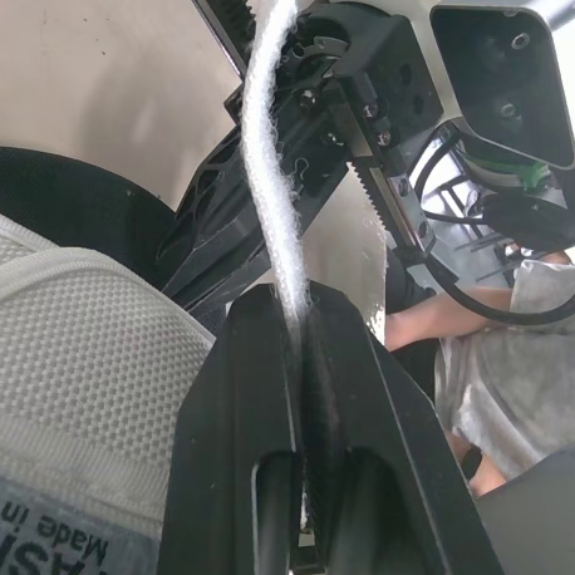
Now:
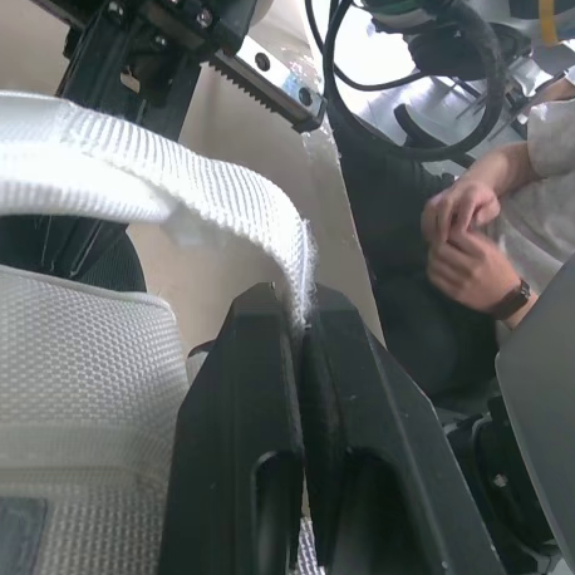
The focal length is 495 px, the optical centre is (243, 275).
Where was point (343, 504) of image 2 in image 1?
on the gripper
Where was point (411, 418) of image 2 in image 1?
on the gripper
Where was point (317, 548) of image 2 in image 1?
on the gripper
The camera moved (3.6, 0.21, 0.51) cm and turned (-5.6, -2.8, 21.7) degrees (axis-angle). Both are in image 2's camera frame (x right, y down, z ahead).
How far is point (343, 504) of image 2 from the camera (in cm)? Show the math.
In image 1: it moves with the camera, so can't triangulate
Depth ≈ 6.0 cm
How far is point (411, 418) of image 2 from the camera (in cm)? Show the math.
In image 1: it moves with the camera, so can't triangulate
Depth ≈ 6.1 cm
